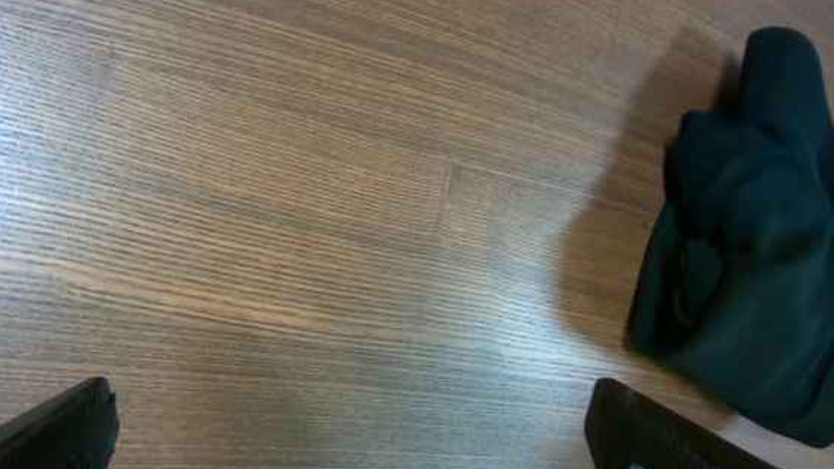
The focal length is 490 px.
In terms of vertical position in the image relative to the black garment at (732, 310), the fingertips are further down.
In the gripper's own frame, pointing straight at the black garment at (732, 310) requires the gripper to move down.
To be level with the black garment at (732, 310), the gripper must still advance 13.4 cm.
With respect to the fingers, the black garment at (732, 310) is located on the right.
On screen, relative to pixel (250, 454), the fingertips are higher.
